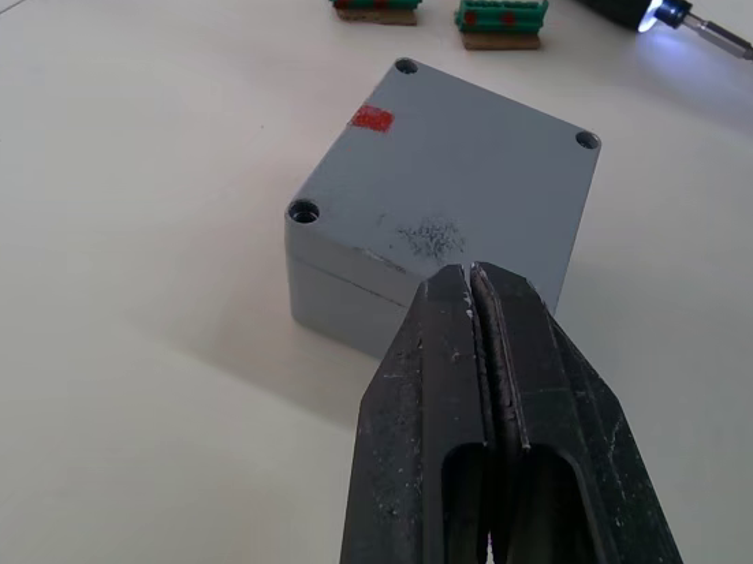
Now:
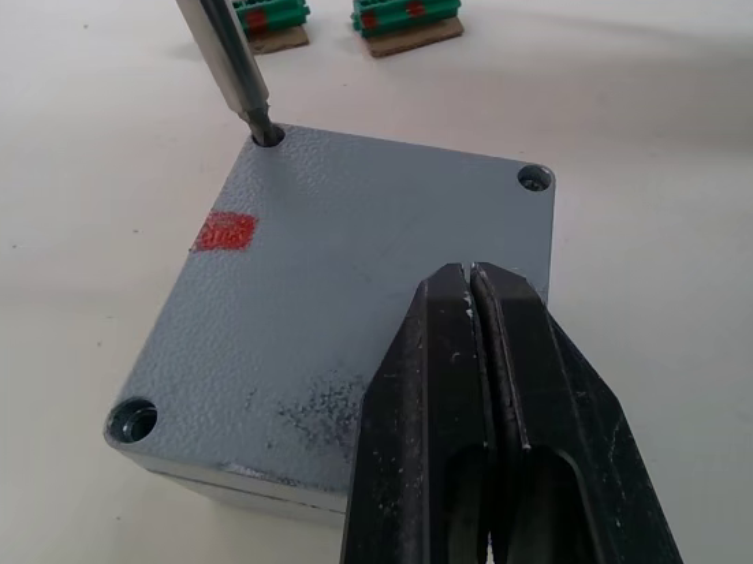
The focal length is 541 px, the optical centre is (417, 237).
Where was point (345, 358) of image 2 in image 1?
[444, 211]
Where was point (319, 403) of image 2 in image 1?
[424, 232]
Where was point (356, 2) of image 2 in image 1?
[462, 1]
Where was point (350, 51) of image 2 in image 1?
[448, 39]
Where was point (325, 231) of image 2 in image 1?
[440, 136]
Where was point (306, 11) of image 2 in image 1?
[419, 0]
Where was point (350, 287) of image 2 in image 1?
[453, 172]
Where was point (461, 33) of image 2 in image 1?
[537, 48]
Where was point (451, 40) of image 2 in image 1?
[529, 51]
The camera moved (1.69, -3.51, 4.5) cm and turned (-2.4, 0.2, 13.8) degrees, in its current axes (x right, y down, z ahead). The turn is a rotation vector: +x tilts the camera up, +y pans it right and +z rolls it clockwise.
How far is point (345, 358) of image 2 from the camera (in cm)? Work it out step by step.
Match in image 1: (444, 211)
Lens distortion: small
Without the rotation = (444, 211) rotated by (2.4, -0.2, -13.8) degrees = (432, 183)
Disparity in y = 183 - 358 = -175 px
Pixels from centre = 183 - 237 = -54 px
Depth = (focal length · move down - pixels from centre · move ahead) / disparity = (541 · (-3.51) - (-54) · 4.5) / (-175) = (-1898.91 - (-243)) / (-175) = -1655.91 / (-175) = 9.5 cm
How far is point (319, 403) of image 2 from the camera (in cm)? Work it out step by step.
Match in image 1: (424, 232)
Lens distortion: small
Without the rotation = (424, 232) rotated by (2.4, -0.2, -13.8) degrees = (418, 208)
Disparity in y = 208 - 403 = -195 px
Pixels from centre = 208 - 237 = -29 px
Depth = (focal length · move down - pixels from centre · move ahead) / disparity = (541 · (-3.51) - (-29) · 4.5) / (-195) = (-1898.91 - (-130.5)) / (-195) = -1768.41 / (-195) = 9.1 cm
